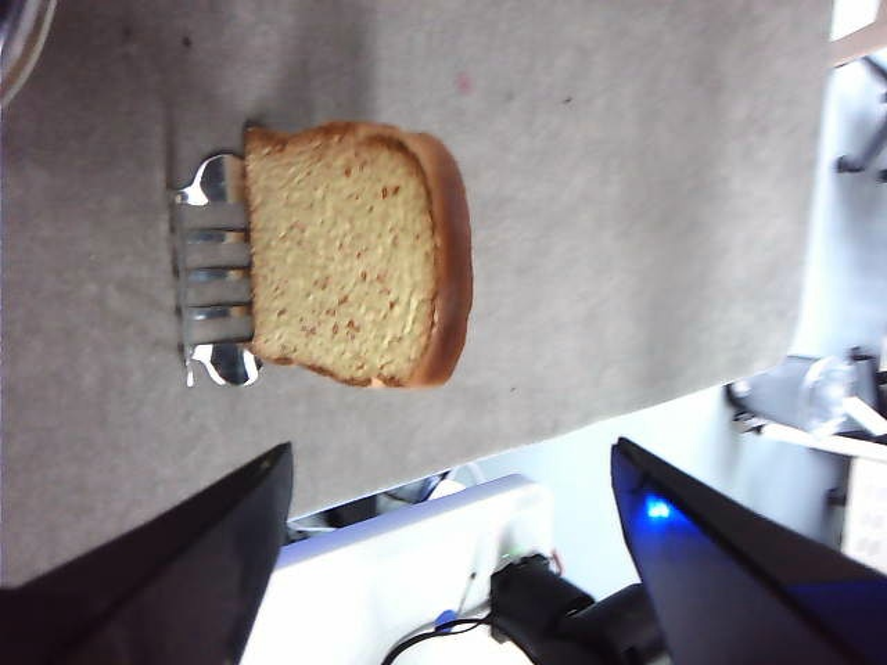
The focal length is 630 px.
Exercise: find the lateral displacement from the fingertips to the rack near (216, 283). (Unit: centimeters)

Maybe 12.0cm to the left.

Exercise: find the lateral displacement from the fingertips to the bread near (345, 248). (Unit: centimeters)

Maybe 4.6cm to the left.

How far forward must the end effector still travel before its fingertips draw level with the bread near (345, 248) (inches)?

5.7in from the fingertips.

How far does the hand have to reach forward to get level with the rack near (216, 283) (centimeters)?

19.4cm from the fingertips.

